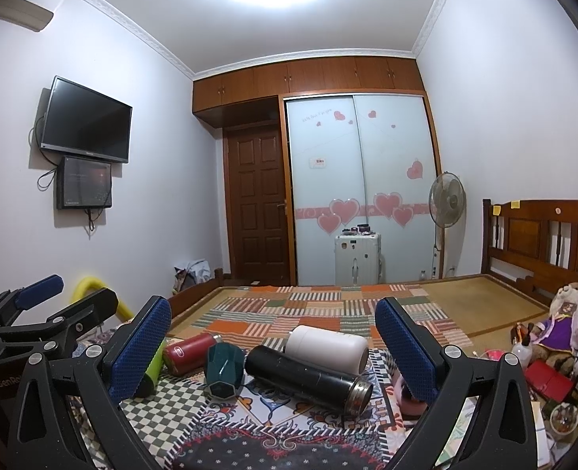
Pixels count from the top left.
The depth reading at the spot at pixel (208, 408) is 0.29 meters.
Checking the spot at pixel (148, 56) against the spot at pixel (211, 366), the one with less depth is the spot at pixel (211, 366).
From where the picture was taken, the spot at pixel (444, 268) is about 2.01 meters away.
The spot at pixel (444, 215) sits 1.60 meters from the camera.
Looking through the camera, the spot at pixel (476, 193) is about 1.44 meters away.
